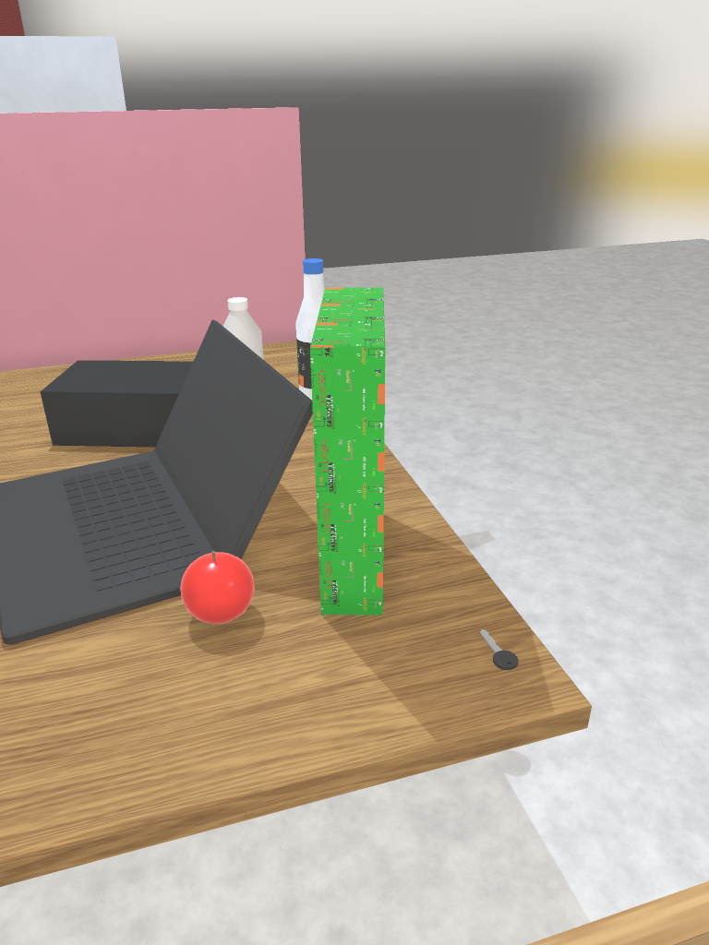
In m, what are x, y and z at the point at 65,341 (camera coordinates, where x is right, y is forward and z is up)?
(-0.539, 1.340, 0.243)

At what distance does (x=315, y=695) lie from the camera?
0.613 meters

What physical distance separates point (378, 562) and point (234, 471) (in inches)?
8.43

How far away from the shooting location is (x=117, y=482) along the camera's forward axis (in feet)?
3.027

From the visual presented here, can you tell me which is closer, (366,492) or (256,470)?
(366,492)

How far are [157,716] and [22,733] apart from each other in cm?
10.6

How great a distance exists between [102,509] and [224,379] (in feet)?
0.702

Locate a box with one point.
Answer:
(350, 448)

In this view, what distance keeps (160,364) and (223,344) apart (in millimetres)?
235

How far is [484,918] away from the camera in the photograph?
114.0 cm

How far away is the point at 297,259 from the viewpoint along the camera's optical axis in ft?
4.586

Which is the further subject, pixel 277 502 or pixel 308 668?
pixel 277 502

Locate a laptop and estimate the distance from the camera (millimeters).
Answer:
[150,499], 882 millimeters

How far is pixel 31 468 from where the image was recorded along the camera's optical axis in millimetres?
987

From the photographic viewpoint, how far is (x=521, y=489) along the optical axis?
234.8cm

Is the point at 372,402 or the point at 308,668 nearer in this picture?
the point at 372,402

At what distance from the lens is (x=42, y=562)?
76.9cm

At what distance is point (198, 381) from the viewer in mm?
945

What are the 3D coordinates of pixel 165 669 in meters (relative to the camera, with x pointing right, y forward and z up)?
(-0.168, 0.642, -0.176)
